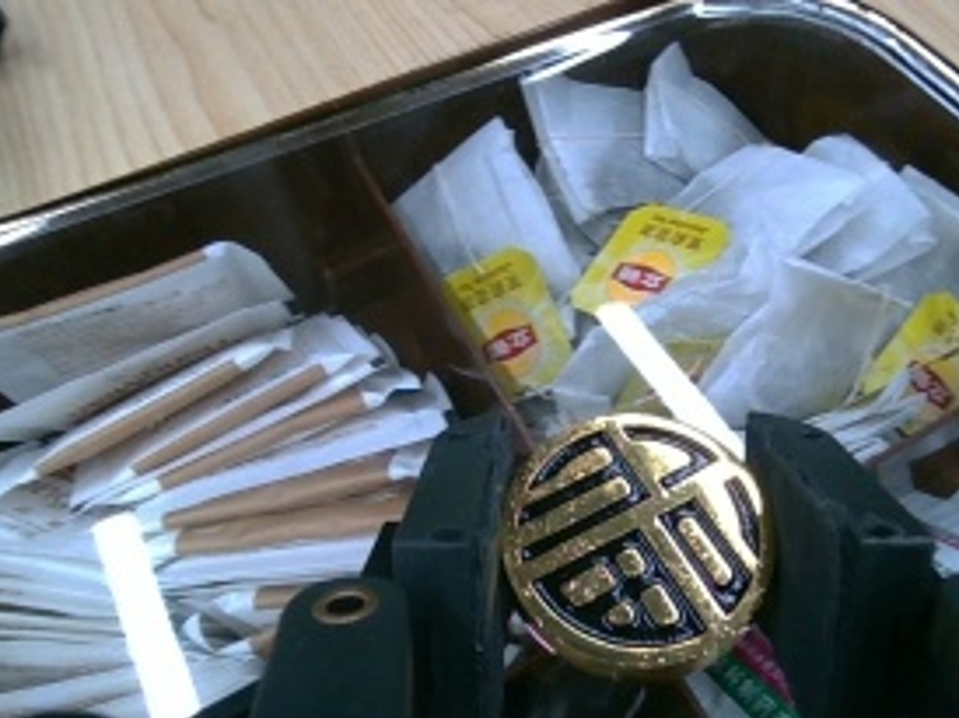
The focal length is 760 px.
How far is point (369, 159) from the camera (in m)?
0.180
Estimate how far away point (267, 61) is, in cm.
27.1
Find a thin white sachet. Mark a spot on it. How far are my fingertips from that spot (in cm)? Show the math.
Where the fingertips would meet: pixel (622, 464), depth ~ 11.2 cm
Thin white sachet: pixel (47, 344), depth ~ 15.9 cm
Forward = object depth - fingertip depth = 15.9 - 11.2 = 4.7 cm
Right of the fingertips ~ -11.7 cm
Down from the fingertips ~ -2.2 cm
Straight-line distance = sqrt(forward**2 + right**2 + down**2) = sqrt(4.7**2 + (-11.7)**2 + (-2.2)**2) = 12.8 cm
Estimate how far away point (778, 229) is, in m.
0.165
